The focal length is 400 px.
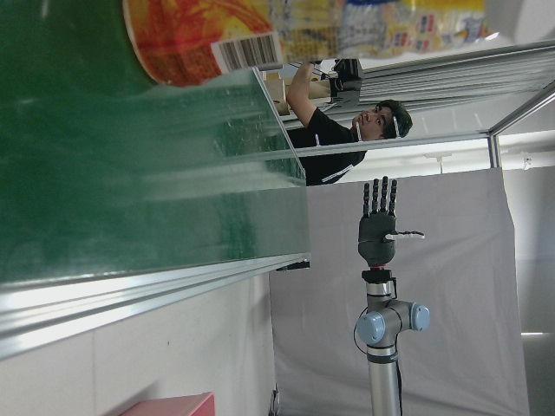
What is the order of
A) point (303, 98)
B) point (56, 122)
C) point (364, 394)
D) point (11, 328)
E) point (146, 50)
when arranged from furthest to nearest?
point (303, 98)
point (364, 394)
point (146, 50)
point (56, 122)
point (11, 328)

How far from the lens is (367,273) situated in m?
1.19

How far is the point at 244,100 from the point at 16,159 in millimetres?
354

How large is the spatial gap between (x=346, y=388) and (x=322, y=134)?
1055 mm

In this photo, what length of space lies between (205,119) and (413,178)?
1421 mm

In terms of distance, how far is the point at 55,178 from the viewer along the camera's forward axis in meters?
0.14

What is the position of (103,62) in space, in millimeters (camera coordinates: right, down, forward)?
(-78, -64, 177)

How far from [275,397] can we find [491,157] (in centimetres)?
124.5

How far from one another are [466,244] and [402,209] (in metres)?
0.27

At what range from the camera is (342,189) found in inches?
63.86

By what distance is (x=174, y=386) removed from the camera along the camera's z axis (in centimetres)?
68.6

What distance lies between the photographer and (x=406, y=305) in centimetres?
114.0

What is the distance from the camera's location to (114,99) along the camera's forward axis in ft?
0.60

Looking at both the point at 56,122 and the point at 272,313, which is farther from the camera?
the point at 272,313

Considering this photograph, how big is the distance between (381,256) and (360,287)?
420 millimetres

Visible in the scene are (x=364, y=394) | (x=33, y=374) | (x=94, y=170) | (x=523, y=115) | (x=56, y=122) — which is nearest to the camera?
(x=56, y=122)

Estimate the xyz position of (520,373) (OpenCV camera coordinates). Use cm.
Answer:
(88.1, 60.3, 145.2)

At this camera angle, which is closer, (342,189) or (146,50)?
(146,50)

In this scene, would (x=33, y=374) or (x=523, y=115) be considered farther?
(x=523, y=115)

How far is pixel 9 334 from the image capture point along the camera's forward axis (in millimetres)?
119

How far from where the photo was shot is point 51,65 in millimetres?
143

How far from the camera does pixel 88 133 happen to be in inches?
6.37

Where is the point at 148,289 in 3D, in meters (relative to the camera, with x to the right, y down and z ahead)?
(-0.067, 0.042, 0.204)
